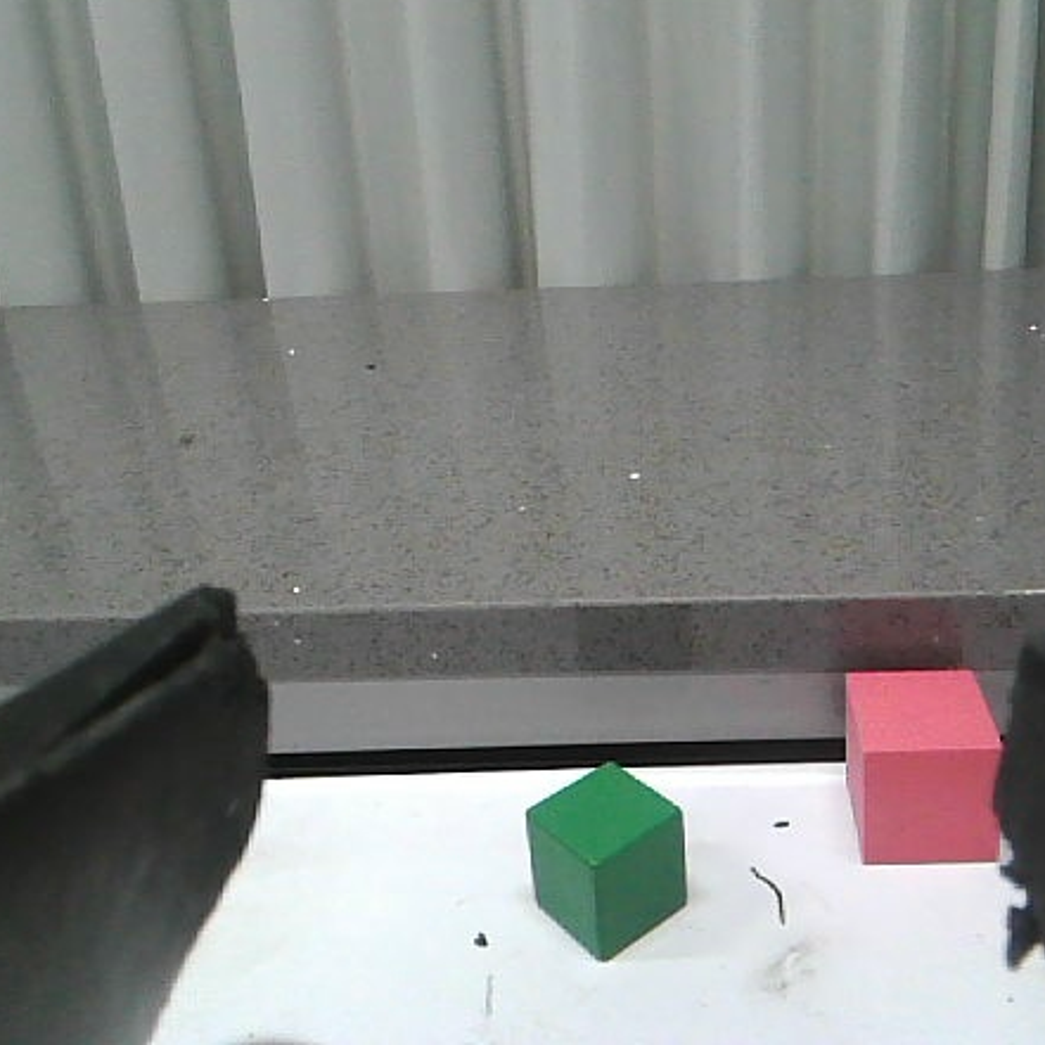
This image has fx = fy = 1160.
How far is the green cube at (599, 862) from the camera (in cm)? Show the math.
Real span ≈ 7.3 cm
Edges: (540, 904), (675, 809)
Span in the image = sqrt((675 - 540)^2 + (904 - 809)^2) = 165 px
Distance = focal length * real span / span in the image = 1160 * 7.3 / 165 = 51.3 cm
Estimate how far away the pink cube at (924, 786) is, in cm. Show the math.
Real span ≈ 8.3 cm
Edges: (924, 671), (924, 861)
Span in the image = 861 - 671 = 190 px
Distance = focal length * real span / span in the image = 1160 * 8.3 / 190 = 50.7 cm
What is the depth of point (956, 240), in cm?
117.5
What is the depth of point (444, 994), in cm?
46.5
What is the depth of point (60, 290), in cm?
121.0
